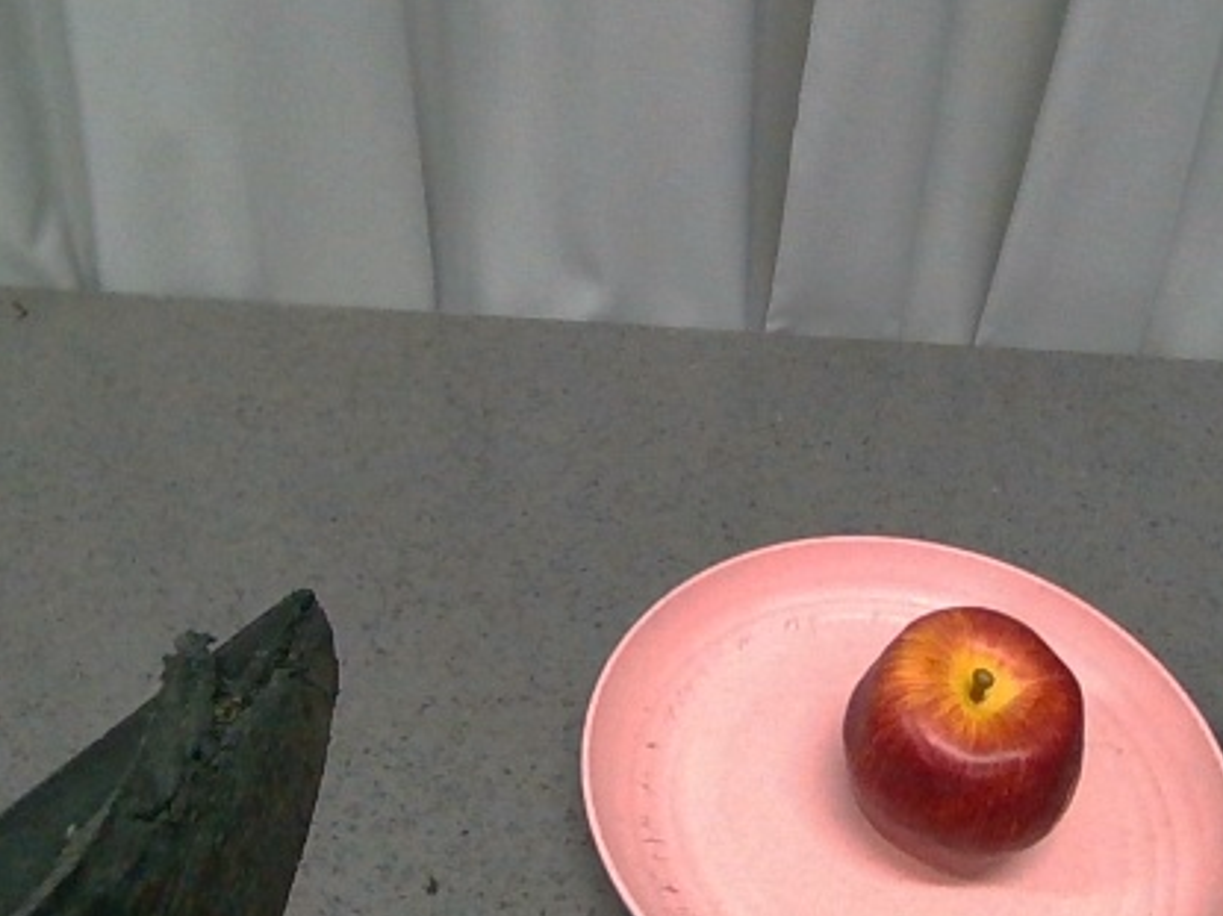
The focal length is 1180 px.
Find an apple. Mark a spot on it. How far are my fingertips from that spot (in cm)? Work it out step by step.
Where the fingertips would meet: pixel (821, 629), depth ≈ 10.2 cm
Apple: pixel (962, 723), depth ≈ 36.7 cm
Forward = object depth − fingertip depth = 36.7 − 10.2 = 26.5 cm
Right of the fingertips ≈ 7.1 cm
Down from the fingertips ≈ 7.7 cm
Straight-line distance = √(forward² + right² + down²) = √(26.5² + 7.1² + 7.7²) = 28.5 cm
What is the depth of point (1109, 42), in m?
0.601
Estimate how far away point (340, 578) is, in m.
0.512
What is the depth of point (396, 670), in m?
0.469
